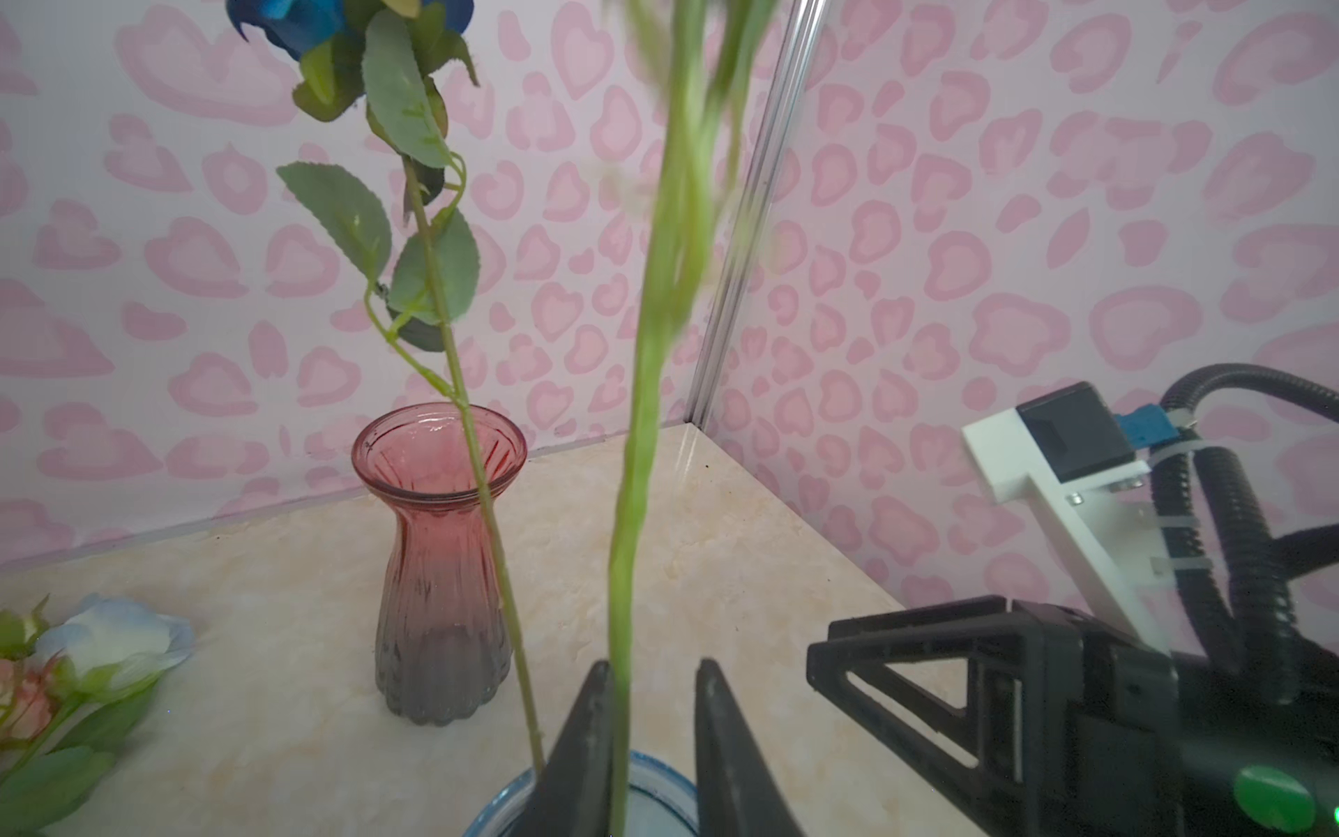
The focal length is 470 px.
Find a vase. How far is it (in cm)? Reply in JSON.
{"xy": [443, 646], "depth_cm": 32.1}
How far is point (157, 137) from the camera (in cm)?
35.2
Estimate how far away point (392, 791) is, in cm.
32.1
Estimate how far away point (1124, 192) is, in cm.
42.8
